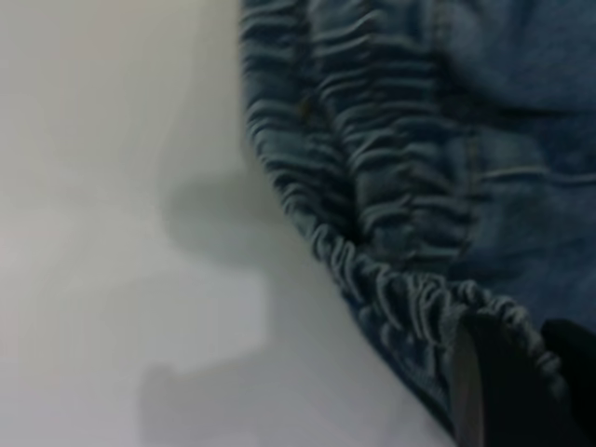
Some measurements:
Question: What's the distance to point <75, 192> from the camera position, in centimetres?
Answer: Approximately 20.0 centimetres.

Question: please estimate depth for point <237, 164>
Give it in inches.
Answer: It's roughly 8.0 inches from the lens.

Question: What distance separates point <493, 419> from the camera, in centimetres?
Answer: Roughly 8.6 centimetres from the viewpoint.

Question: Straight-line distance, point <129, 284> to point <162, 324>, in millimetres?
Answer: They're about 18 millimetres apart.

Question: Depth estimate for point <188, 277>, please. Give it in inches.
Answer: The depth is 7.9 inches.

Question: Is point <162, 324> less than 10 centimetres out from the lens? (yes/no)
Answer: no

